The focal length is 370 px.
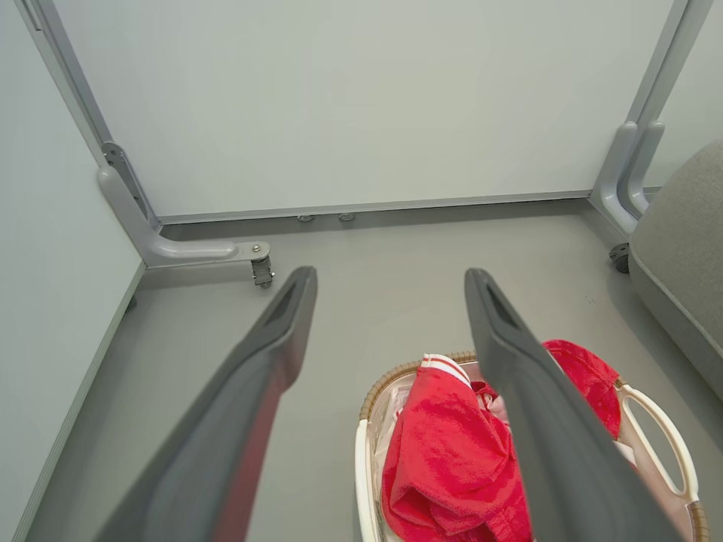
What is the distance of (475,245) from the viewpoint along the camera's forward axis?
0.78m

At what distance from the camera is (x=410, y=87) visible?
61.1cm

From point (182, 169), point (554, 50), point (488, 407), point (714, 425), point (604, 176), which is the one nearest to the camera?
point (488, 407)

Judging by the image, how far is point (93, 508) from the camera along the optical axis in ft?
1.50

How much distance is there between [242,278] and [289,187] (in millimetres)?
202

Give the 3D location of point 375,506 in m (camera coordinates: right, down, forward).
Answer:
(0.013, 0.219, 0.342)

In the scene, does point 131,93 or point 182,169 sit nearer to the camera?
point 131,93

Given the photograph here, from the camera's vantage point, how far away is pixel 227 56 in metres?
0.56

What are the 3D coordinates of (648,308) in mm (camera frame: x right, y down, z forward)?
(488, 64, 592)

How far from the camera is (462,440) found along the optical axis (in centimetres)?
34.7

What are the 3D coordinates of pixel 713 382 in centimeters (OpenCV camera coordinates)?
(49.4, 15.7, 47.8)

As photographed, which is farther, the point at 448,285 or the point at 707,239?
the point at 448,285

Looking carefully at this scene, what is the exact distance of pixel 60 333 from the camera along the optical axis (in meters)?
0.45

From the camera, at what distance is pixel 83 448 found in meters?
0.51

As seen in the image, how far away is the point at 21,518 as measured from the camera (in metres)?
0.37

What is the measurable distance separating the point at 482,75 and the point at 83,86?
64.1cm

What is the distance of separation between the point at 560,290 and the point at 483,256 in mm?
162

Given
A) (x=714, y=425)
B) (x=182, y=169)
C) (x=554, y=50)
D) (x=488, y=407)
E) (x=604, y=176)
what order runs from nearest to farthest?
(x=488, y=407) → (x=714, y=425) → (x=554, y=50) → (x=182, y=169) → (x=604, y=176)

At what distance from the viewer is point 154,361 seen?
1.982 ft

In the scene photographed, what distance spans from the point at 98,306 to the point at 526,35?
0.78 m

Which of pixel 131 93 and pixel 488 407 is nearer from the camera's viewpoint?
pixel 488 407

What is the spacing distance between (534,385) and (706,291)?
1.898ft

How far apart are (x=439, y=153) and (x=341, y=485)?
1.903ft
